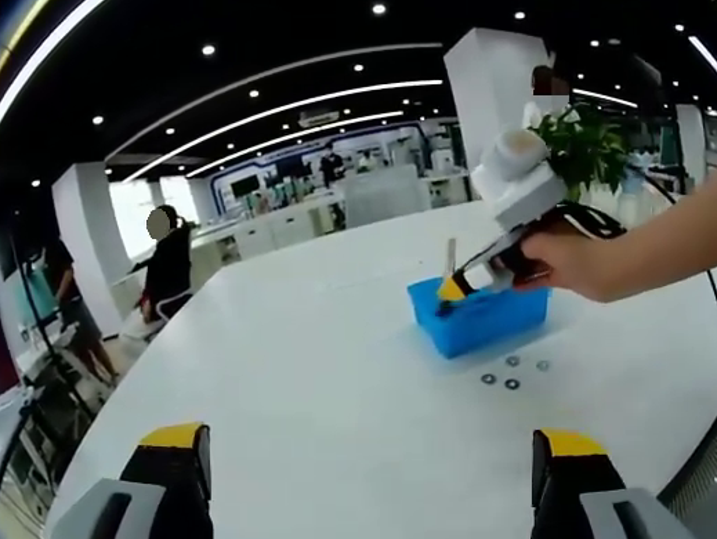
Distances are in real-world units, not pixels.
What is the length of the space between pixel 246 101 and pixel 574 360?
4.95 metres

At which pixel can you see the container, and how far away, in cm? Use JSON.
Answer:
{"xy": [474, 321], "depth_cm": 30.7}

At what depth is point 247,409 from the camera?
0.31 m

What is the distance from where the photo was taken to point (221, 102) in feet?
11.70

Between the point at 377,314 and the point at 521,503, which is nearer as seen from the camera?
the point at 521,503

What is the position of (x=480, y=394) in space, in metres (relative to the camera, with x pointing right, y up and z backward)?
(0.121, -0.125, -0.256)

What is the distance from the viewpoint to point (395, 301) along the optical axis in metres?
0.49

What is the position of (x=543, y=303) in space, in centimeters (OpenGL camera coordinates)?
(23.7, -4.0, -31.9)

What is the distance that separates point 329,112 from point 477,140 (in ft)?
9.50

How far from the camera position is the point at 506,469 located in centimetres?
16.9

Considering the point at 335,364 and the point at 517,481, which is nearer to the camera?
the point at 517,481

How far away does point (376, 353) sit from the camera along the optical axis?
371mm

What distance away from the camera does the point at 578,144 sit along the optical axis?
1.663 ft

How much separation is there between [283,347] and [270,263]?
0.59 metres

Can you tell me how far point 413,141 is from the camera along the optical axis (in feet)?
16.14

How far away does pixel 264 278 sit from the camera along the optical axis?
82.2 cm

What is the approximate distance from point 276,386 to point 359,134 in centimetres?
534.3

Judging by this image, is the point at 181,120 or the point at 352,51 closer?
the point at 352,51
